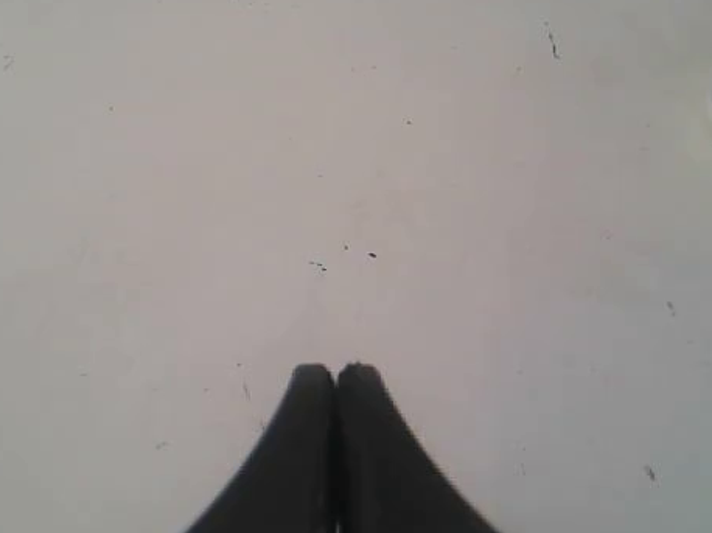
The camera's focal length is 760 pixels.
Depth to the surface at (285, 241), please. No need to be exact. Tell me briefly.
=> 340 mm from the camera.
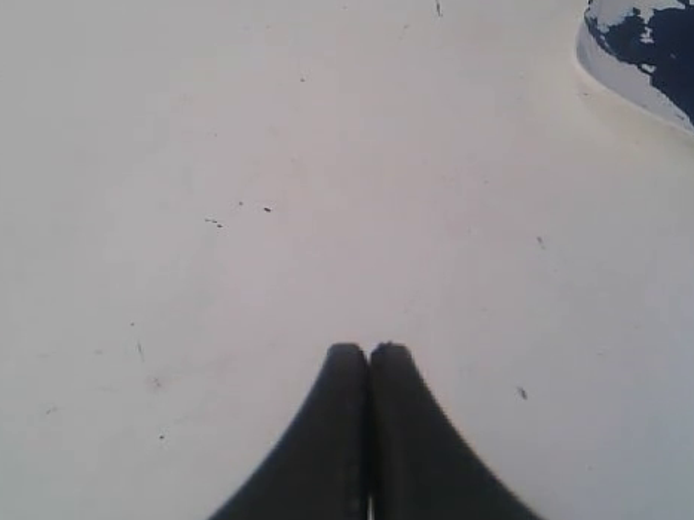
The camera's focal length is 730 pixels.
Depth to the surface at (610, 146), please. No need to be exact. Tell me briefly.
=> 363 mm from the camera.
